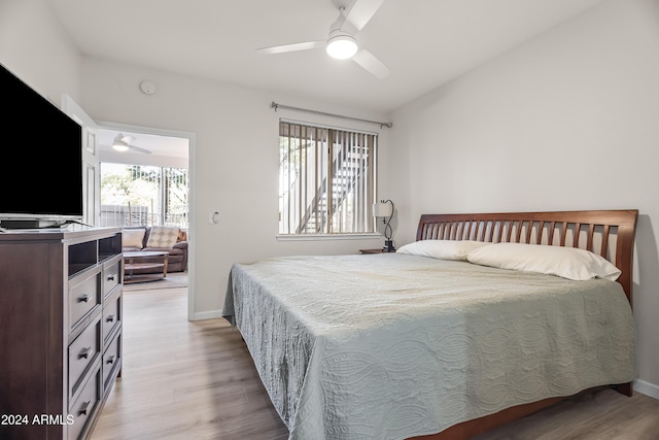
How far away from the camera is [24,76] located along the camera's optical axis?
1841 millimetres

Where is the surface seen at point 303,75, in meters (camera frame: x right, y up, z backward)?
(-0.29, 1.58, -3.29)

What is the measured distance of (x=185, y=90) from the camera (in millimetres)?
3301

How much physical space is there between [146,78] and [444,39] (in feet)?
9.75

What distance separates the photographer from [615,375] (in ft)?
5.74

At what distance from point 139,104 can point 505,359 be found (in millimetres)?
3758

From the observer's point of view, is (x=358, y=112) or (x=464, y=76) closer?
(x=464, y=76)

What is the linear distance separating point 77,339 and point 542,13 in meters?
3.50

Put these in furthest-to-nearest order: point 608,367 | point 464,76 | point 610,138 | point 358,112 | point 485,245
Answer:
point 358,112 → point 464,76 → point 485,245 → point 610,138 → point 608,367

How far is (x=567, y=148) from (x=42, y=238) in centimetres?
319

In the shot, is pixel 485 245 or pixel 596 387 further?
pixel 485 245

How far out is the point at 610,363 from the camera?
1.73 meters

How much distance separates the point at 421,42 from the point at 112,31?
266 cm

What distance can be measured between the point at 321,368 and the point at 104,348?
131 cm

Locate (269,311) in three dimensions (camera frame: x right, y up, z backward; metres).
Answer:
(-0.33, -0.50, -1.62)

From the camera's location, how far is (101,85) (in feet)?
9.74

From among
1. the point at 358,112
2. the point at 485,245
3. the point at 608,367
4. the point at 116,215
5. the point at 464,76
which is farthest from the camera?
the point at 116,215

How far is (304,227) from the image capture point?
4.04 meters

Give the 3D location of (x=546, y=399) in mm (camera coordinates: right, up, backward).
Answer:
(1113, -920, -1537)

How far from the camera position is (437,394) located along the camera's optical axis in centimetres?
119

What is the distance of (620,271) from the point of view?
191 centimetres

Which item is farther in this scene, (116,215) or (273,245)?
(116,215)

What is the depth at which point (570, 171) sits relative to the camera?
7.64ft
